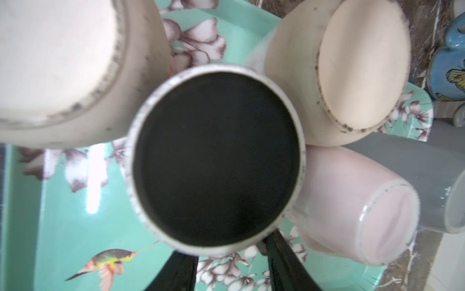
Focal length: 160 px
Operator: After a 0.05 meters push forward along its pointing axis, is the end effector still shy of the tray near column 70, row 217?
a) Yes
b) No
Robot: b) No
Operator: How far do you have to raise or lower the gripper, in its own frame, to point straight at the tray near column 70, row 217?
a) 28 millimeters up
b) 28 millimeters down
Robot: b) 28 millimeters down
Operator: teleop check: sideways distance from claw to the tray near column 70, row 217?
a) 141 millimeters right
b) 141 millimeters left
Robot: b) 141 millimeters left
